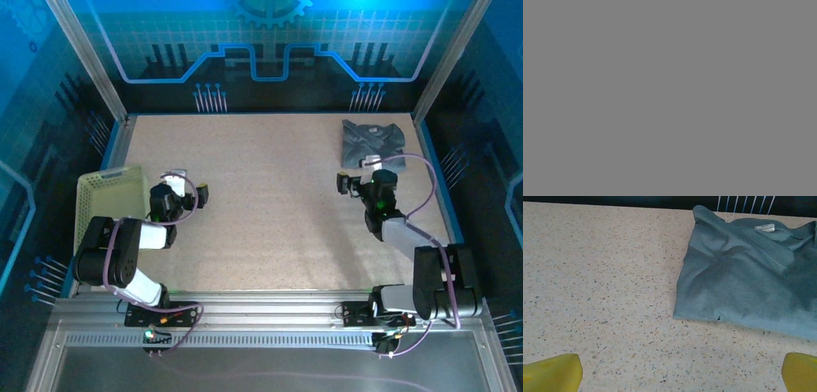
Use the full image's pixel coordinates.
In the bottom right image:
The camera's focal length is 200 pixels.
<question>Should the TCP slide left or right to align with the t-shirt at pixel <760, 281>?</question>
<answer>right</answer>
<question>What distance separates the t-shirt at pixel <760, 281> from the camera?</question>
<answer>235 millimetres</answer>
